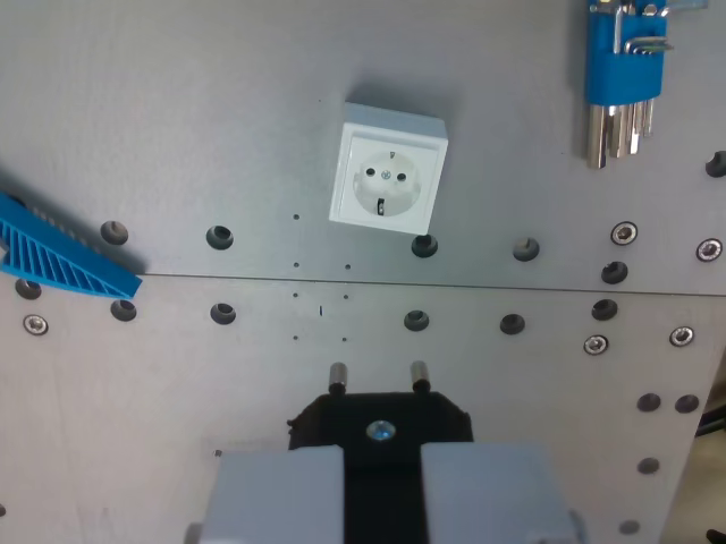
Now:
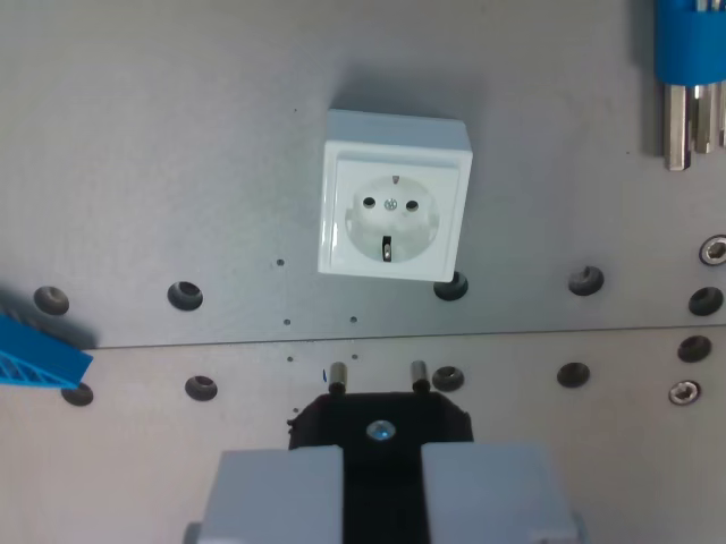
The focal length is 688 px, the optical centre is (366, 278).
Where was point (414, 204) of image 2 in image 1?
[403, 176]
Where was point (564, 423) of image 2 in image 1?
[503, 363]
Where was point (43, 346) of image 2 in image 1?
[106, 266]
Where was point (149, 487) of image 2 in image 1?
[170, 395]
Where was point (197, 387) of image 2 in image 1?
[219, 313]
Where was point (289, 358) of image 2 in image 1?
[295, 294]
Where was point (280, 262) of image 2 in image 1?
[296, 216]
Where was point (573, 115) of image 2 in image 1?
[523, 121]
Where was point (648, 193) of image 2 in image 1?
[575, 185]
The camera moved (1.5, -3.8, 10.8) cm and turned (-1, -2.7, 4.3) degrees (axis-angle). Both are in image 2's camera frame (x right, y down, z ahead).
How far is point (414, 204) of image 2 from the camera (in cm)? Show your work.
Match in image 1: (403, 176)
Lens distortion: small
With the camera's turn undone = (403, 176) rotated by (1, 2.7, -4.3) degrees = (427, 160)
Shift in y = 160 - 204 = -44 px
Pixels from centre = 160 - 278 = -118 px
Depth = (focal length * move down - pixels from centre * move ahead) / shift = (688 * (-3.8) - (-118) * 10.8) / (-44) = (-2614.4 - (-1274.4)) / (-44) = -1340 / (-44) = 30.5 cm
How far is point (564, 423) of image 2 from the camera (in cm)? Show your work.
Match in image 1: (503, 363)
Lens distortion: small
With the camera's turn undone = (503, 363) rotated by (1, 2.7, -4.3) degrees = (542, 340)
Shift in y = 340 - 423 = -83 px
Pixels from centre = 340 - 278 = 62 px
Depth = (focal length * move down - pixels from centre * move ahead) / shift = (688 * (-3.8) - 62 * 10.8) / (-83) = (-2614.4 - 669.6) / (-83) = -3284 / (-83) = 39.6 cm
